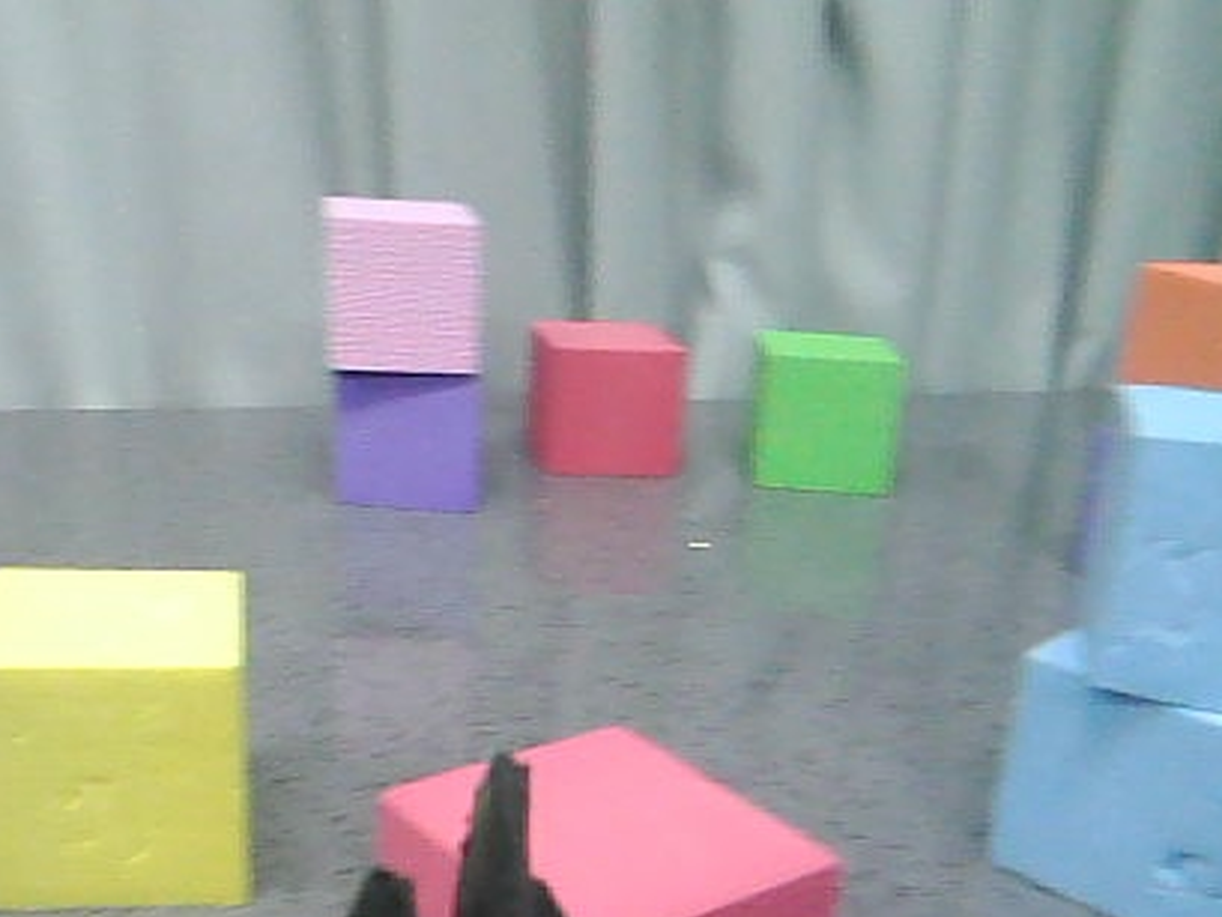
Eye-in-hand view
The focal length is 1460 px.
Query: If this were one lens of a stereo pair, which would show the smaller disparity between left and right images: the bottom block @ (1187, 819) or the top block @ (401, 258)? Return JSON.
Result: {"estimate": "the top block"}
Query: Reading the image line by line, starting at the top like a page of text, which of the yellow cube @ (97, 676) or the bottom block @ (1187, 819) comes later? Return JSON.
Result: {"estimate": "the bottom block"}
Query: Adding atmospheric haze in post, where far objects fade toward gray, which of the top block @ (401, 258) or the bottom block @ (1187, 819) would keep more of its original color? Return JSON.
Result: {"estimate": "the bottom block"}
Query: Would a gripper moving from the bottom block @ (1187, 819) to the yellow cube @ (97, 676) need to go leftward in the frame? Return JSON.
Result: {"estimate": "yes"}
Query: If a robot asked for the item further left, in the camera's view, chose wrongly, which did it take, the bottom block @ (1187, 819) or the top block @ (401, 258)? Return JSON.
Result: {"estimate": "the bottom block"}
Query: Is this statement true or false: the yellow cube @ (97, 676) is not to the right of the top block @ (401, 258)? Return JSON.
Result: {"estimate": "true"}
